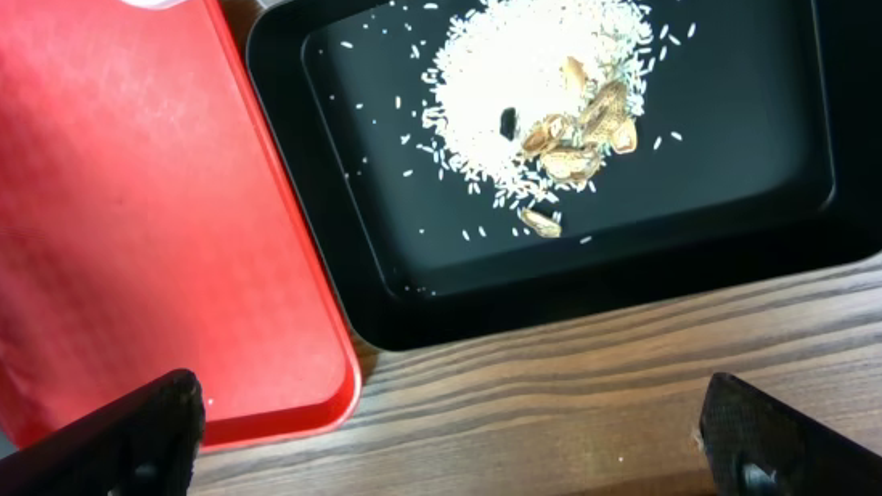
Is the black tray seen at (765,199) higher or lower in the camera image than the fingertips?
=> higher
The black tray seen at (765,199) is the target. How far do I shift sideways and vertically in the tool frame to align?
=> right: 16.0 centimeters, down: 3.6 centimeters
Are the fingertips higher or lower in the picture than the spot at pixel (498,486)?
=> higher
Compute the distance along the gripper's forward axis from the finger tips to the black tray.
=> around 17.3 centimeters
